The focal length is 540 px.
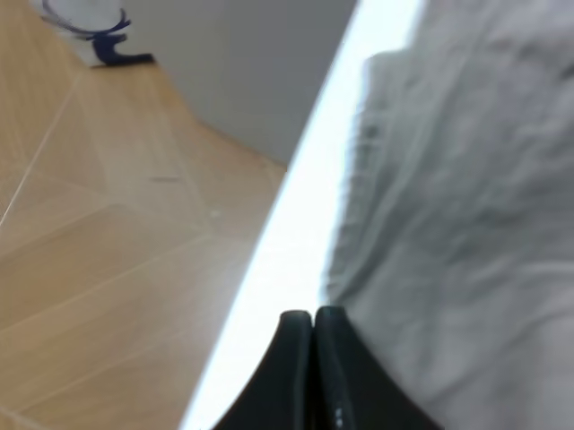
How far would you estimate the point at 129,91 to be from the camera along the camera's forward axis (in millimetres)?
689

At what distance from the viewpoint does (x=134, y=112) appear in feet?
2.220

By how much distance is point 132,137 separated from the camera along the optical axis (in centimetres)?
66.5

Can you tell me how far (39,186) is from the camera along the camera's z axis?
0.664m

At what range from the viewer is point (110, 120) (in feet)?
2.226

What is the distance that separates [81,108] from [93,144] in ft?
0.190

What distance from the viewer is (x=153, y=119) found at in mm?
669

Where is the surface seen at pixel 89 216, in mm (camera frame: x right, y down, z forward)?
(-229, 3, 639)

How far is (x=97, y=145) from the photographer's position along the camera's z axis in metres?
0.669

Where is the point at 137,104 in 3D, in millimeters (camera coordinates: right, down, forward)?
(-184, -135, 680)

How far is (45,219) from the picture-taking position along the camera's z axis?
64.7 centimetres
